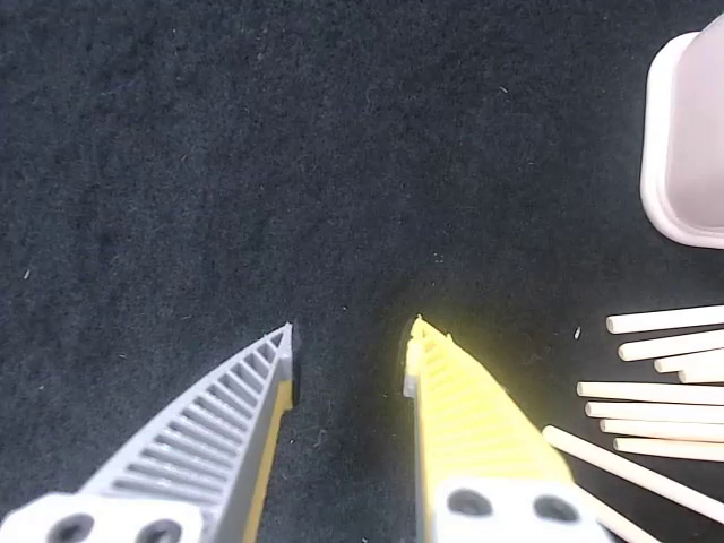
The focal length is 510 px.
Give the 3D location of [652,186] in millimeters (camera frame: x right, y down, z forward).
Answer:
(99, -26, 170)

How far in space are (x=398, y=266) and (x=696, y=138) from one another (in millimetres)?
96

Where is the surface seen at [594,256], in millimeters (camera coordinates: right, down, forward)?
(80, -3, 169)

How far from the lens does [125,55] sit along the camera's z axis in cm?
17.8

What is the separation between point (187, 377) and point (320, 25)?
127 mm

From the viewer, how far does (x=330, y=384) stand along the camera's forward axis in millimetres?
164

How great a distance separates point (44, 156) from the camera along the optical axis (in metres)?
0.173

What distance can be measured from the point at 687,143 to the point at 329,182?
0.111 m

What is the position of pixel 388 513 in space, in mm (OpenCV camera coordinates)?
(12, 77, 160)

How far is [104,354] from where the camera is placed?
16.6 centimetres

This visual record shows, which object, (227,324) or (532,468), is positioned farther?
(227,324)

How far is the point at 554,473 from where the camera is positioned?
0.085 meters

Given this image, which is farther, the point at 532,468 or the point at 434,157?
the point at 434,157

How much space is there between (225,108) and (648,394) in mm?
166

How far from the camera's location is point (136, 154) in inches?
6.83

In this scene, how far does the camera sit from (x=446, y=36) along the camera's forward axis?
7.02 inches

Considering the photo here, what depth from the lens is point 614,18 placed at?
0.179 meters

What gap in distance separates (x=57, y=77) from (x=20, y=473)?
0.131m

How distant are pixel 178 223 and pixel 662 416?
16.7 cm

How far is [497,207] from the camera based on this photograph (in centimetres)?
17.1
